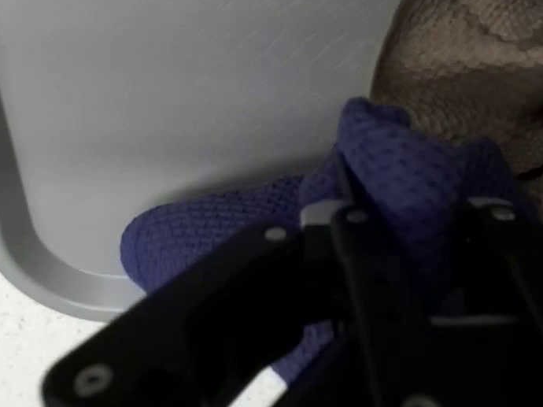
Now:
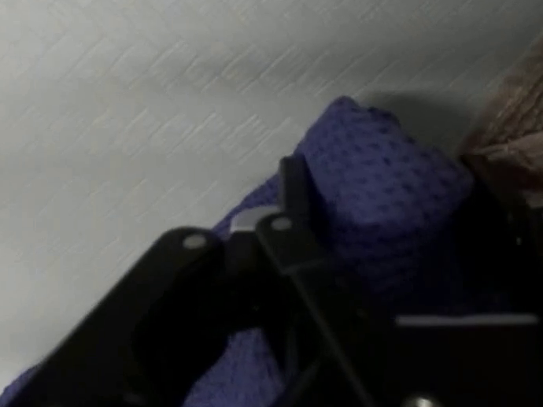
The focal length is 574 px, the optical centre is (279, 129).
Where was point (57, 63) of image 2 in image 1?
out of view
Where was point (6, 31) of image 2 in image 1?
out of view
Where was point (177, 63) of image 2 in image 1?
out of view
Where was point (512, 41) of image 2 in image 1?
out of view
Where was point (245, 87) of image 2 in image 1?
out of view
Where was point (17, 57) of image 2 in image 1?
out of view
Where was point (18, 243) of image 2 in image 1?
out of view
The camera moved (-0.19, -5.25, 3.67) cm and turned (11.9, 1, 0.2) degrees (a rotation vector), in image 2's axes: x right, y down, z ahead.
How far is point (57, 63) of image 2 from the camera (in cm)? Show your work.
Same point in image 1: out of view, so can't triangulate
Depth: about 18.0 cm
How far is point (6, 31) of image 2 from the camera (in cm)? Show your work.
Same point in image 1: out of view, so can't triangulate
Depth: about 17.7 cm
